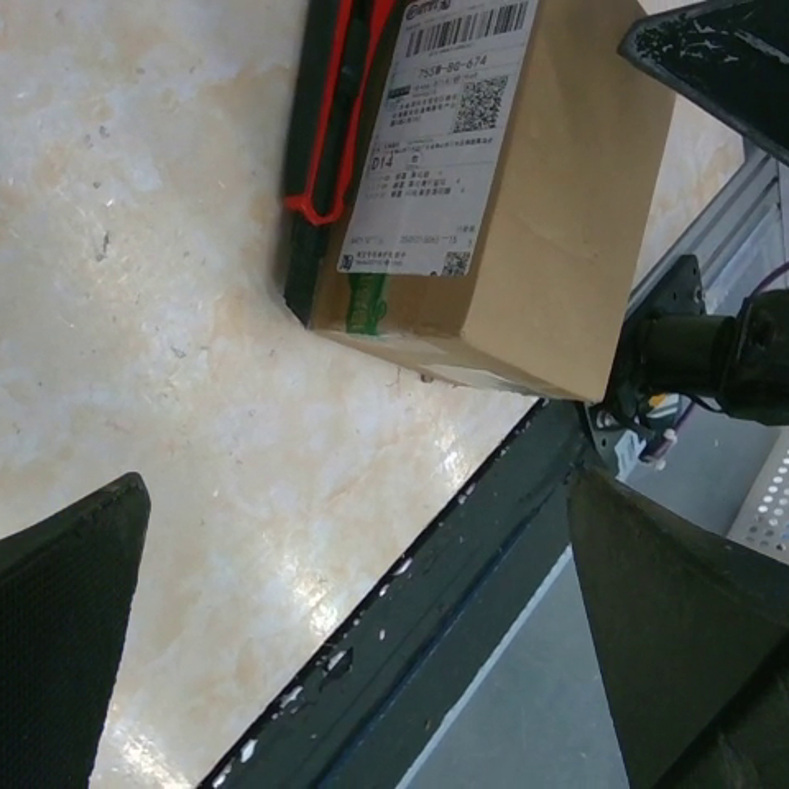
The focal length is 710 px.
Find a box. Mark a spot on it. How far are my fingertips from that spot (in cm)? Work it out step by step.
Where the fingertips would meet: pixel (361, 487), depth: about 14.9 cm
Box: pixel (474, 286), depth: about 26.7 cm
Ahead = object depth - fingertip depth = 26.7 - 14.9 = 11.8 cm
Right of the fingertips: about 4.2 cm
Down from the fingertips: about -6.0 cm
Distance = sqrt(ahead^2 + right^2 + down^2) = sqrt(11.8^2 + 4.2^2 + (-6.0)^2) = 13.9 cm
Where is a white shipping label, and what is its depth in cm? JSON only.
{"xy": [464, 36], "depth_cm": 29.5}
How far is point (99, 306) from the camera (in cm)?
26.7
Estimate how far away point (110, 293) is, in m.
0.27
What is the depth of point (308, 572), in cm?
35.9
